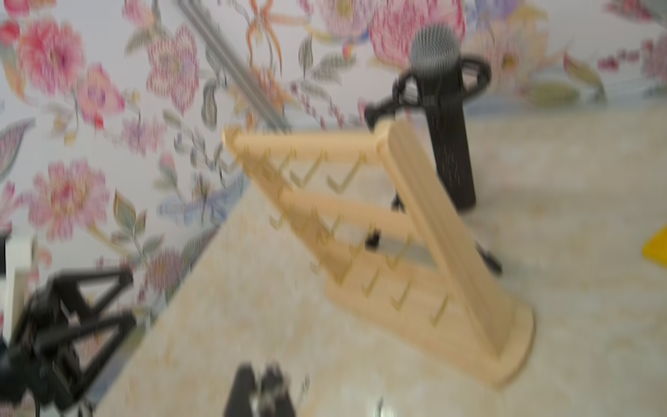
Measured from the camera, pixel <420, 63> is 0.409 metres away.
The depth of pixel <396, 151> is 0.244 metres.
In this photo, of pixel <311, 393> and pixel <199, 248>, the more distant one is pixel <199, 248>.
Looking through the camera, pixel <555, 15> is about 0.507 metres away.
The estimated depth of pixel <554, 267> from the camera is 0.449 metres.
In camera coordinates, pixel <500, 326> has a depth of 0.395 metres.
